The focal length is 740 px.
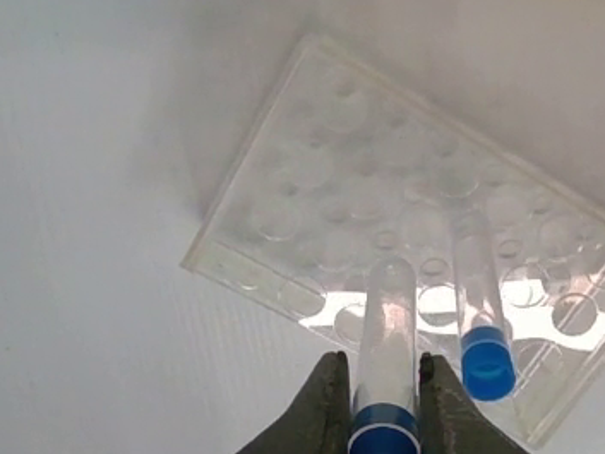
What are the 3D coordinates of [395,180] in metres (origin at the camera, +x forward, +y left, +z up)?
(0.244, -0.031, 0.015)

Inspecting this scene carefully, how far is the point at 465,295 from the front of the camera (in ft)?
0.82

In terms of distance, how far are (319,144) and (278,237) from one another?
0.04 m

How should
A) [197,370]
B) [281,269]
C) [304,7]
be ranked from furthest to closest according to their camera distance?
1. [197,370]
2. [281,269]
3. [304,7]

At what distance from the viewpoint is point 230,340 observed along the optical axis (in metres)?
0.27

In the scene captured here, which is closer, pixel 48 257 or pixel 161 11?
pixel 161 11

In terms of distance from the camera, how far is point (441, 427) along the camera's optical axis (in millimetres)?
98

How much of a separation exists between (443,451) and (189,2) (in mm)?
181

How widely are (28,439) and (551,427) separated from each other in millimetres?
205

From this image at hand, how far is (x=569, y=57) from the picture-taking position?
22.7cm

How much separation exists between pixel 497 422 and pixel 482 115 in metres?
0.12

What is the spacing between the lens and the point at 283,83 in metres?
0.24

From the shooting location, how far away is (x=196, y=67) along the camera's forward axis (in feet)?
0.79

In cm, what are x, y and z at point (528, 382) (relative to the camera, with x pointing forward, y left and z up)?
(26.7, -8.6, -5.9)

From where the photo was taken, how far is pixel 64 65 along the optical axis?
0.25 m

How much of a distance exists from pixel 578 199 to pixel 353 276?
0.265 ft

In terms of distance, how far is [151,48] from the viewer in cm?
24.0

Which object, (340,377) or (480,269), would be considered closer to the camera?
(340,377)

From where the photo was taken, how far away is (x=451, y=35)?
229 mm

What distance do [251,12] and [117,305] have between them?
0.373 ft

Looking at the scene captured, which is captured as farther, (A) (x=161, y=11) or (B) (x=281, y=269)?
(B) (x=281, y=269)

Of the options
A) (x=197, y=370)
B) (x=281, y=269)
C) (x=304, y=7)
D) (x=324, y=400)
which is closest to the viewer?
(x=324, y=400)

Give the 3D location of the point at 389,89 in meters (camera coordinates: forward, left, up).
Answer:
(0.234, -0.028, 0.043)
